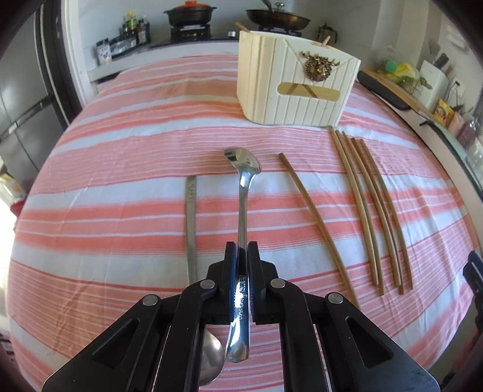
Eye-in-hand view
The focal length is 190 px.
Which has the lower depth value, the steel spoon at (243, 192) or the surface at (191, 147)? It looks like the steel spoon at (243, 192) is nearer.
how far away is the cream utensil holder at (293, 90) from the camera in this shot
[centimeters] Approximately 20.3 cm.
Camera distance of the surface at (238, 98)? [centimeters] Close to 27.9 cm.
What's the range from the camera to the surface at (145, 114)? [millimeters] Estimated at 250 mm.
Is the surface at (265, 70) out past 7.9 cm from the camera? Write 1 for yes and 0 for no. 1
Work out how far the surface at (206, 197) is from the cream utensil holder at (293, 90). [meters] ~0.173 m
